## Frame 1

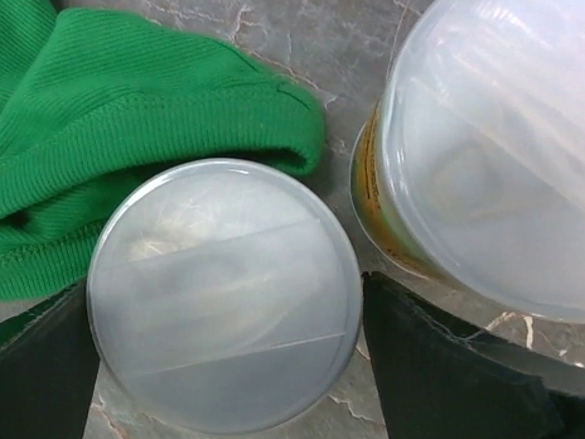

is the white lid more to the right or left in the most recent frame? right
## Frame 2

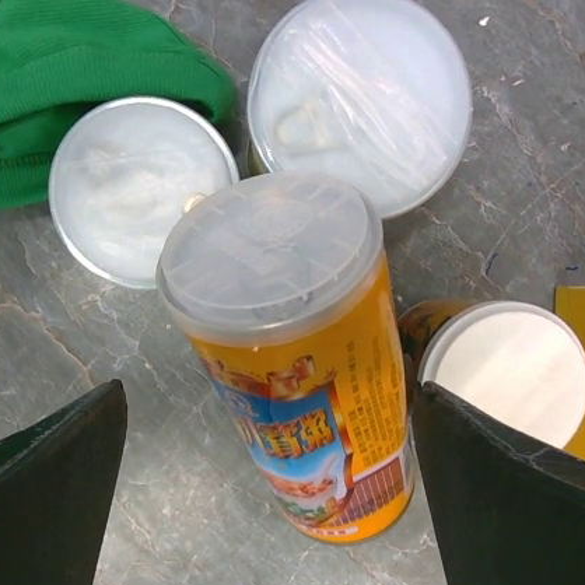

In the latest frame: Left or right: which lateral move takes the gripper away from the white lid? right
